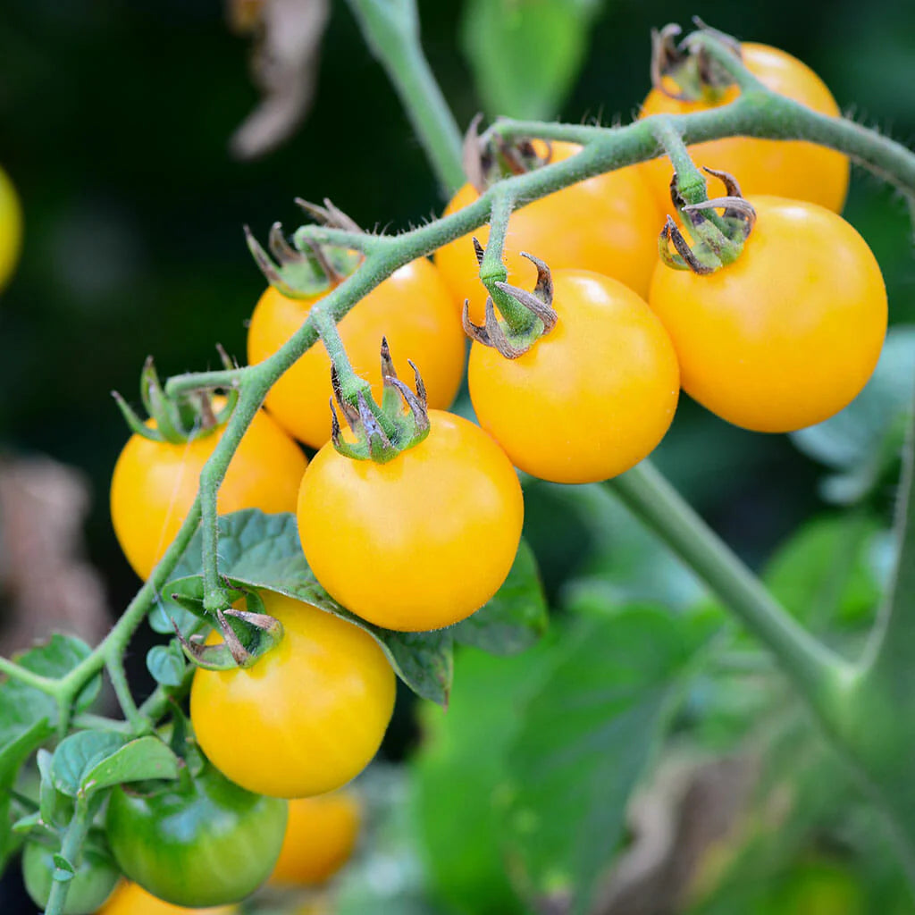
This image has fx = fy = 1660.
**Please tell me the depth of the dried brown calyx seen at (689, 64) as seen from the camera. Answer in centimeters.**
Depth: 21.5 cm.

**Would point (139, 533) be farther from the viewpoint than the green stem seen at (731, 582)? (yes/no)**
no

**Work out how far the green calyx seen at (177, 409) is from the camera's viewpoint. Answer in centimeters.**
20.8 cm.

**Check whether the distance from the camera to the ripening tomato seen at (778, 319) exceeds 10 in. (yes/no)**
no

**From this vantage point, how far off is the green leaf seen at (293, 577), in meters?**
0.195 m.

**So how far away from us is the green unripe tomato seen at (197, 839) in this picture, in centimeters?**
Its depth is about 20.0 cm.

